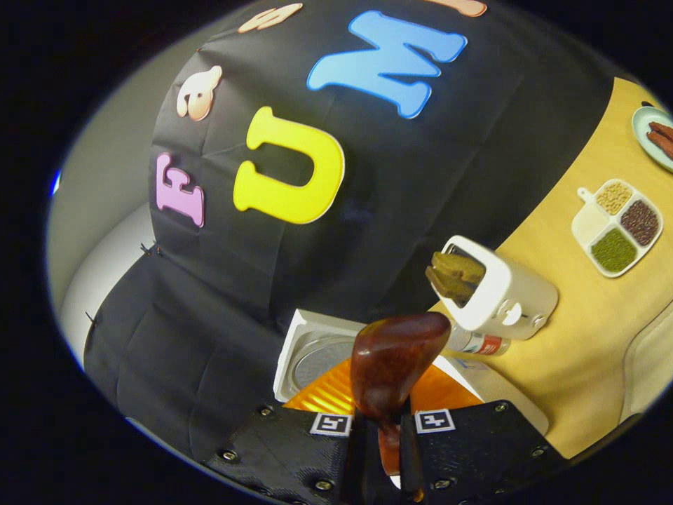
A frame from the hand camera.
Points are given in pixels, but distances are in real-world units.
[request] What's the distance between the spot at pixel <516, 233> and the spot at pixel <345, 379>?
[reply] Around 54.0 cm.
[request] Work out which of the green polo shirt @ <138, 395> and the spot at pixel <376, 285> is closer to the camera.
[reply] The camera can't see the green polo shirt from here.
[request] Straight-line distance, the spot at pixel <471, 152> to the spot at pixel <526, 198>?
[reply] That's roughly 20.1 cm.
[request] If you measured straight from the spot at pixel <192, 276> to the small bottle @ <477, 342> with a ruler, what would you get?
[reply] Roughly 99.2 cm.
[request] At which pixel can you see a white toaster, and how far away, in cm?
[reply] <512, 294>, 22.5 cm
